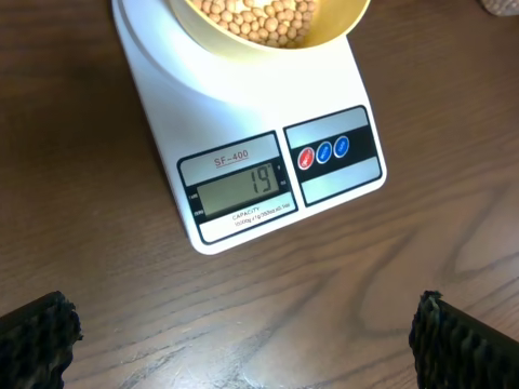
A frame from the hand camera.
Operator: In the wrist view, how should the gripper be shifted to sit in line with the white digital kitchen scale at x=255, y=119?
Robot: Right: 6 millimeters; up: 17 millimeters
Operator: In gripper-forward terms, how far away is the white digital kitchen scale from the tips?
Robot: 151 millimeters
